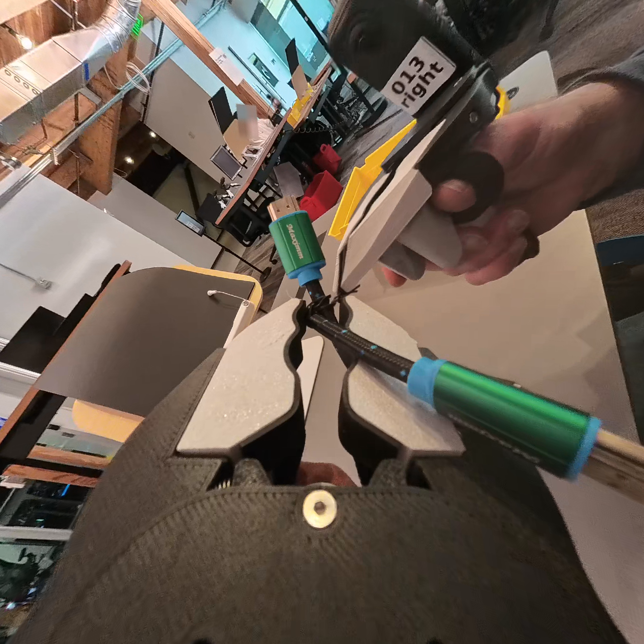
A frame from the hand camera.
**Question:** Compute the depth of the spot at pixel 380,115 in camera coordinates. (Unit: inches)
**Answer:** Looks like 128 inches.

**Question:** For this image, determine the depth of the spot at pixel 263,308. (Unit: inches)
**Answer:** The camera is 120 inches from the spot at pixel 263,308.

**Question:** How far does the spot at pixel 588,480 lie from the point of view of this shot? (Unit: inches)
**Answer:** 8 inches or so.

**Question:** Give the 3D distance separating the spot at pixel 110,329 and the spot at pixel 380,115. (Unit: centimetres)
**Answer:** Approximately 386 centimetres.

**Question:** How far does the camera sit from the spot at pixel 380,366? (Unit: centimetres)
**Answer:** Roughly 8 centimetres.

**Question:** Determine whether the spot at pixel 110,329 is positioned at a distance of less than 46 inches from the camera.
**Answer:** Yes

